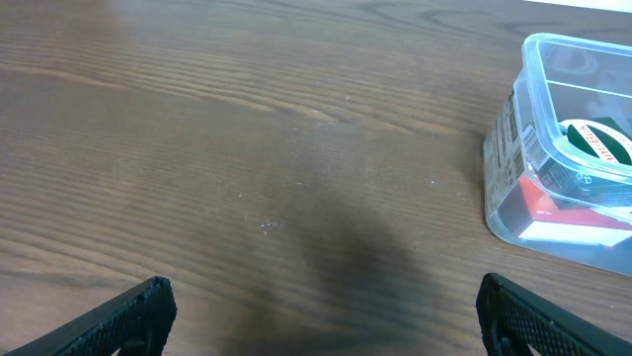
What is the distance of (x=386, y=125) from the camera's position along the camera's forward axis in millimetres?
307

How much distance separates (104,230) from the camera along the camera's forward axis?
0.23 m

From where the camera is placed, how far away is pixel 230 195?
251 mm

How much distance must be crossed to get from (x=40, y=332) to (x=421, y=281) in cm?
23.5

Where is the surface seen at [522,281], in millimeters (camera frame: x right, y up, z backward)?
(141, -70, -218)

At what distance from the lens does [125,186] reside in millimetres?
252

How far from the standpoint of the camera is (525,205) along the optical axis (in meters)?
0.20

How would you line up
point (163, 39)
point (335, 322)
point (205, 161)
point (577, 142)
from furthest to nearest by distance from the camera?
point (163, 39)
point (205, 161)
point (577, 142)
point (335, 322)

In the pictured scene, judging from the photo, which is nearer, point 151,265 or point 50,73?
point 151,265

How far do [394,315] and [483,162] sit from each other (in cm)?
16.3

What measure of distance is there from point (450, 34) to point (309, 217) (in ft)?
1.10

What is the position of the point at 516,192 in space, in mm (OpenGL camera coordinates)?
(126, -9, -201)

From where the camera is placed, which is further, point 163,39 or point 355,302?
point 163,39

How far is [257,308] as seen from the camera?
0.20 meters

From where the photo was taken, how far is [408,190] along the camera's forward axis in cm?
26.1

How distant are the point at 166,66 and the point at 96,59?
81 mm

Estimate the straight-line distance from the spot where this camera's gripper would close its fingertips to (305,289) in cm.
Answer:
12.0

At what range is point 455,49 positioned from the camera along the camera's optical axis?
0.40 metres

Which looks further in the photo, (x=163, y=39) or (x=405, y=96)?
(x=163, y=39)

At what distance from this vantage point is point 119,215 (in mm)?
237

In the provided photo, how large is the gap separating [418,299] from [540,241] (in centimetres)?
9.8

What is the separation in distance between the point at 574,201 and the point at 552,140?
0.153 ft

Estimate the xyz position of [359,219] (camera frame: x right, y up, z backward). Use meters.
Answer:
(0.032, -0.030, -0.243)

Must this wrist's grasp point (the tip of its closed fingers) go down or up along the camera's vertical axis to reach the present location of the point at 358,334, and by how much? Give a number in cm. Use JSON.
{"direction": "down", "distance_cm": 6.1}

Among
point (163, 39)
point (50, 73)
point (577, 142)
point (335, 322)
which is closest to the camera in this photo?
point (335, 322)

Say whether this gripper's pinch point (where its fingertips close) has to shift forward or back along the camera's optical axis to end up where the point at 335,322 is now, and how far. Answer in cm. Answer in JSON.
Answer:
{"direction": "forward", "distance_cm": 10.2}

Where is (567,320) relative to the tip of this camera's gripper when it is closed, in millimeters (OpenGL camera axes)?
(51, 5, 31)
